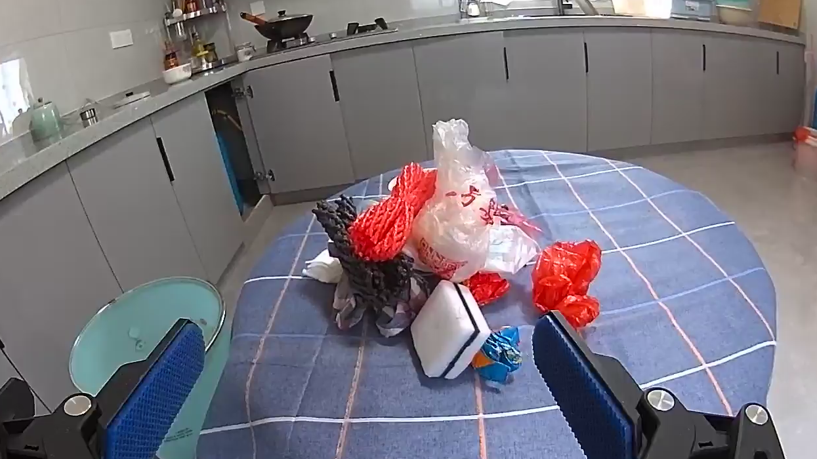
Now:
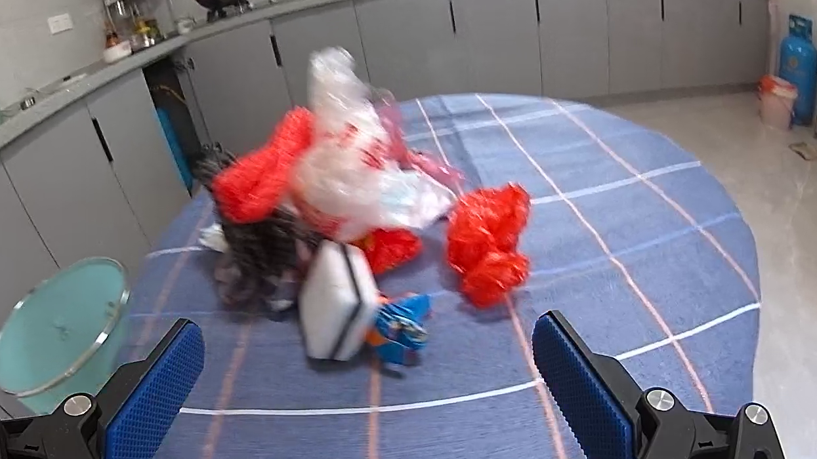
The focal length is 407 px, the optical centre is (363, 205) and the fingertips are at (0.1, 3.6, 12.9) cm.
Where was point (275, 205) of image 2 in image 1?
[401, 248]
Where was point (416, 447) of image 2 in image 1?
[516, 445]
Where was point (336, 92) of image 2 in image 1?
[459, 158]
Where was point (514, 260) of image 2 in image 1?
[588, 302]
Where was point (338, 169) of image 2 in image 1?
[461, 223]
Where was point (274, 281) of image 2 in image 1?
[389, 312]
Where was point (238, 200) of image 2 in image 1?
[372, 242]
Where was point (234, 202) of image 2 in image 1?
[367, 244]
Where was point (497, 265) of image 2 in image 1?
[575, 305]
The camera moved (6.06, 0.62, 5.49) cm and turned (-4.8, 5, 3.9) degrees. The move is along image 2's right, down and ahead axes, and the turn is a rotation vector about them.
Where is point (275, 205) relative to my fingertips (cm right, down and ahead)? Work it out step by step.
Same point in image 1: (401, 248)
Lens distortion: small
With the camera's turn undone = (401, 248) rotated by (4.8, -5, -3.9) degrees = (367, 212)
Disparity in x = 367 - 275 = 92 px
Pixels from centre = 367 - 363 = 4 px
Depth = (focal length * move right - pixels from centre * move ahead) / disparity = (407 * 6.06 - 4 * 5.49) / 92 = (2466.42 - 21.96) / 92 = 2444.46 / 92 = 26.6 cm
Right of the camera = (x - centre x) * depth / focal length = (275 - 363) * 26.6 / 407 = -5.8 cm
Down from the camera = (y - centre y) * depth / focal length = (205 - 205) * 26.6 / 407 = 0.0 cm
From the fingertips = (right, down, depth) - fingertips = (-5.8, 0.0, 26.6) - (0.1, 3.6, 12.9) = (-5.9, -3.6, 13.7) cm
Between the fingers? no
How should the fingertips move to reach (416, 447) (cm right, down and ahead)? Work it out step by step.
Same point in image 1: (516, 445)
Lens distortion: too large to triangulate
Depth by eye ~ 17.3 cm
Right of the camera ~ 2.6 cm
Down from the camera ~ 11.9 cm
From the fingertips = (right, down, depth) - fingertips = (2.6, 11.9, 17.3) - (0.1, 3.6, 12.9) = (2.5, 8.3, 4.4) cm
Between the fingers? no
